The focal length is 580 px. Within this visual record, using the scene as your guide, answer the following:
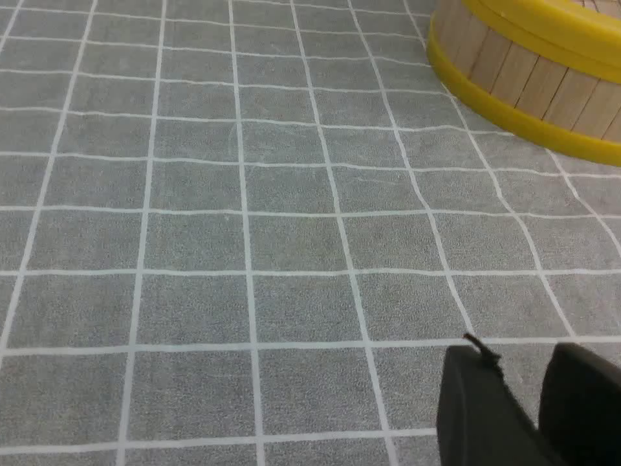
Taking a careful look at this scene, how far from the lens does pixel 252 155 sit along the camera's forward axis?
0.315 metres

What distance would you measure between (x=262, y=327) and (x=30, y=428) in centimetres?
9.1

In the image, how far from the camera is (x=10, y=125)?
299 mm

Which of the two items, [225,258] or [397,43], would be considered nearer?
[225,258]

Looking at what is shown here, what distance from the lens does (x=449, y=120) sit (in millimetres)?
369

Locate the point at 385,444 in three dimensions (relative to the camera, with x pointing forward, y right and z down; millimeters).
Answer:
(210, 27, 76)

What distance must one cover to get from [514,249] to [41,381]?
22.0 cm

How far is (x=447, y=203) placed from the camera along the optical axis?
12.25 inches

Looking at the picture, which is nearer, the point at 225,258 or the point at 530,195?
the point at 225,258

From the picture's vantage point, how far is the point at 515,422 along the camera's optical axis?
9.0 centimetres

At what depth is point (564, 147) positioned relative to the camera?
0.361 metres

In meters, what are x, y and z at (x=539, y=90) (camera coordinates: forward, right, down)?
(0.349, 0.133, -0.083)

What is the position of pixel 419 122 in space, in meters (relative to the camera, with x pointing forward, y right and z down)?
(0.363, 0.067, -0.068)

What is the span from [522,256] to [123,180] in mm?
200

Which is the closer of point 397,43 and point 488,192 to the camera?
point 488,192

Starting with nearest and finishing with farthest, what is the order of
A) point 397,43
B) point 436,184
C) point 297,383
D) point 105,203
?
point 297,383 → point 105,203 → point 436,184 → point 397,43

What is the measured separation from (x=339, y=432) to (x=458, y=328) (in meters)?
0.074

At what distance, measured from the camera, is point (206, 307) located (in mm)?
239

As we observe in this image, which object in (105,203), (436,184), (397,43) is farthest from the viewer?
(397,43)

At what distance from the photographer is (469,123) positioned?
14.58 inches

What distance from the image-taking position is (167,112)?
330 millimetres

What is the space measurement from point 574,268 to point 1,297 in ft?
0.848

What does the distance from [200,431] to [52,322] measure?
0.073 m
